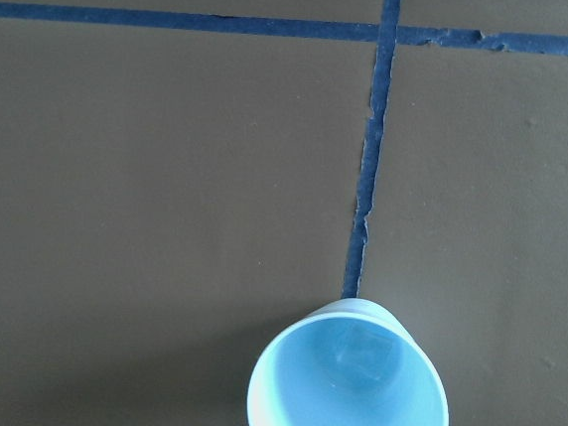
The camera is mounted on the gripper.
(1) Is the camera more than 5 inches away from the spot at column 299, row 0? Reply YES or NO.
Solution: YES
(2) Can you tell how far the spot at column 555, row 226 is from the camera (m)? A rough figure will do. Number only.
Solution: 0.23
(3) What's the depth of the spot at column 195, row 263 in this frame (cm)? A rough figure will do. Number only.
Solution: 28
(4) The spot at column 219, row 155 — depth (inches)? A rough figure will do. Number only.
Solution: 11
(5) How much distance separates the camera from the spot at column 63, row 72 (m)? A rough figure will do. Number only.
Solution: 0.30
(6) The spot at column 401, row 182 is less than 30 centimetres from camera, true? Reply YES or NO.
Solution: YES
